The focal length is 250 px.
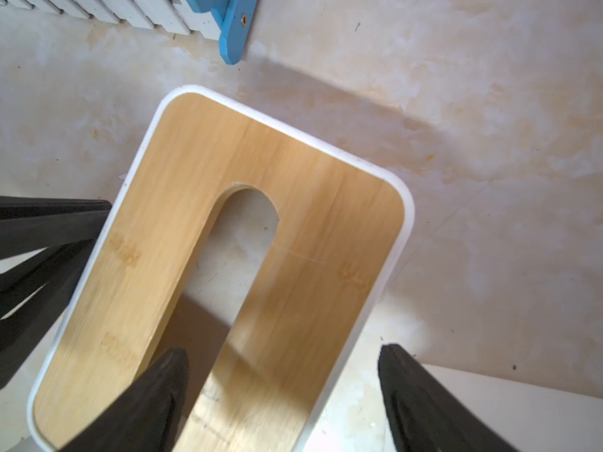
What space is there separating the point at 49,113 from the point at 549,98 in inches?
13.40

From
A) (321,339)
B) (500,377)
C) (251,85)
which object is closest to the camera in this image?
(321,339)

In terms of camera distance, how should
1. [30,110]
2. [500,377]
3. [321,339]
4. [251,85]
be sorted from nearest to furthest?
1. [321,339]
2. [500,377]
3. [251,85]
4. [30,110]

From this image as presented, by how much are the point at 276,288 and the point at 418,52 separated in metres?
0.153

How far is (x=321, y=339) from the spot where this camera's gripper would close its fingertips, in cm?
1.8

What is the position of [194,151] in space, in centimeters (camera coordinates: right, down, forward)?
(-4.8, -3.1, 10.9)

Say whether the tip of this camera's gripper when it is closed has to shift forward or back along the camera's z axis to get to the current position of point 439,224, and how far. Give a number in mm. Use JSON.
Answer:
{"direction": "forward", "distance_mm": 55}

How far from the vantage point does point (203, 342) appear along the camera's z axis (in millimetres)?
162

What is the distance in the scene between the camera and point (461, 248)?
0.148 m

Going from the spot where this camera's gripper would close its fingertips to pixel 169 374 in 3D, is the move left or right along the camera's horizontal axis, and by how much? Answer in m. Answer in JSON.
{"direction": "left", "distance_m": 0.035}

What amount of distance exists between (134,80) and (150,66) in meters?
0.016

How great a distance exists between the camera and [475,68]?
15.2 cm

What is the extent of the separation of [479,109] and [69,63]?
29.5 centimetres

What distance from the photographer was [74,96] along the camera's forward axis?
0.184m

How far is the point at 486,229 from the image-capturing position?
0.147 m

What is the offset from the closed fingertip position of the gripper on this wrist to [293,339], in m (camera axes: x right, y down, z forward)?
(0.004, -0.007, 0.005)

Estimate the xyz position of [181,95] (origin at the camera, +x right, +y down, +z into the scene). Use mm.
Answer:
(-56, -56, 111)

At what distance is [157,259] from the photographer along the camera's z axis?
0.109 metres

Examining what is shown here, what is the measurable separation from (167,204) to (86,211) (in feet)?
0.150

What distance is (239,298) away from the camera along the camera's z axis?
0.161 meters

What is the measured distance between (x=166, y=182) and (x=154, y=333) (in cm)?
6.3

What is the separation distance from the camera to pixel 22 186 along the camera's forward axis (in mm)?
186

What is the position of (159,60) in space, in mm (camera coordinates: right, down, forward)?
(-105, -114, 176)

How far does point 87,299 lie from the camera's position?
11.2 cm

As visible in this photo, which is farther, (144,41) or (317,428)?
(144,41)

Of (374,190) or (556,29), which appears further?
(556,29)

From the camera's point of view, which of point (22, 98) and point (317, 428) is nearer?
point (317, 428)
